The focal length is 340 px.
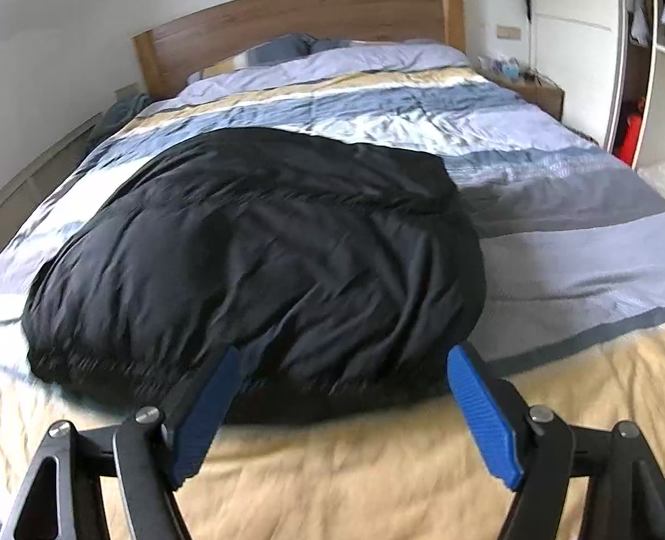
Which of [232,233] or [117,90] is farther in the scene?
[117,90]

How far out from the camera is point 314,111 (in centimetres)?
93.8

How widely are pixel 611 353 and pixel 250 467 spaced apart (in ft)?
1.25

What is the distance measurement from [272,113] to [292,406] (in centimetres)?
95.7

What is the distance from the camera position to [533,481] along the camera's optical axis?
5.1 centimetres

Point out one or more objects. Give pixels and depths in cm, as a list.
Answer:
- nightstand (529, 85): 133.7 cm

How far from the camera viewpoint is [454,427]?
0.26 meters

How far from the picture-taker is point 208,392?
0.09 metres

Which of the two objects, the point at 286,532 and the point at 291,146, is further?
the point at 291,146

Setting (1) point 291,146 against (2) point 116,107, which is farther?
(2) point 116,107

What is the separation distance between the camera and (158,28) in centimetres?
134.0

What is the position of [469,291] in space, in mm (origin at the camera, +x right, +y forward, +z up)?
(108, 249, -18)

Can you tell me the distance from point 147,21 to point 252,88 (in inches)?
36.98

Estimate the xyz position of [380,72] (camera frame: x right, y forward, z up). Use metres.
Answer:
(0.197, 1.225, 0.823)

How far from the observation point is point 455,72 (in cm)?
113.6

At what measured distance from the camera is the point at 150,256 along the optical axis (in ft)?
0.88

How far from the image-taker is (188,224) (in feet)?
0.93

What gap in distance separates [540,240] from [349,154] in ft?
0.92
